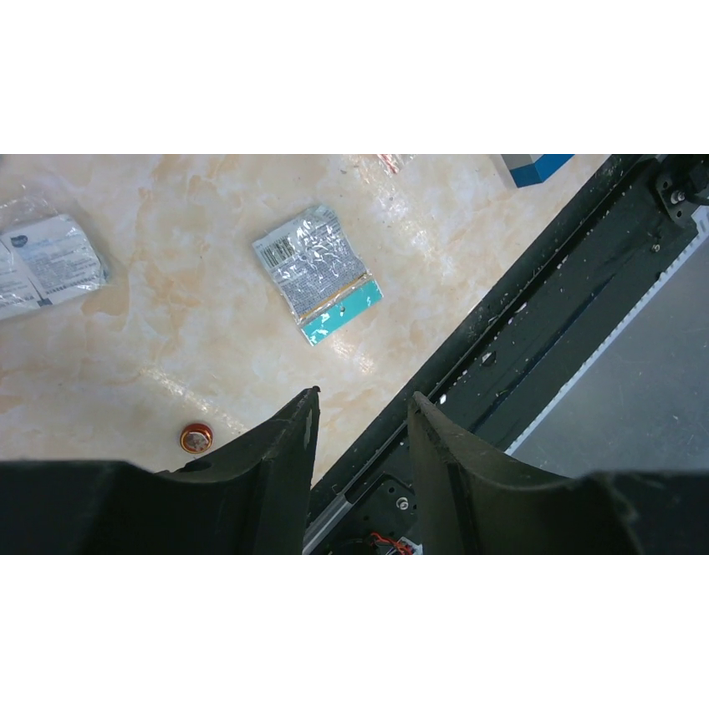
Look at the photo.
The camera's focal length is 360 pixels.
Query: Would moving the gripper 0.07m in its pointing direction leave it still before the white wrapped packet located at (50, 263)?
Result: Yep.
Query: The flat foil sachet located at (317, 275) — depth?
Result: 0.295m.
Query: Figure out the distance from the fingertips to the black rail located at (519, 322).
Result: 0.290m.
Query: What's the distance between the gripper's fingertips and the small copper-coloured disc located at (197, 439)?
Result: 0.218m.
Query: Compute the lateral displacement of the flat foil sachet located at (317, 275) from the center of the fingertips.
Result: 0.035m to the left.
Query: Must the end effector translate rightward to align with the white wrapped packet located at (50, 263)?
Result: Nope.
